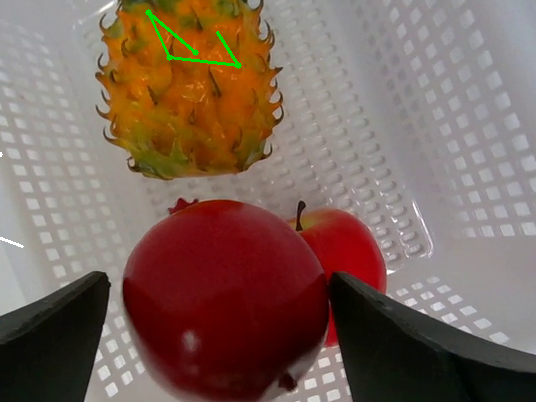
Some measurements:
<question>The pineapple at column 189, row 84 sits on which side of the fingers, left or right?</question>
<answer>Left.</answer>
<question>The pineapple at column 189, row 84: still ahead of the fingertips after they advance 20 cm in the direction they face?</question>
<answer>No.</answer>
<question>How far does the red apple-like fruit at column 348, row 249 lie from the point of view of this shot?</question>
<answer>Around 20.2 cm.</answer>
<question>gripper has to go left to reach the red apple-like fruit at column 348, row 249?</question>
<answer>No.</answer>
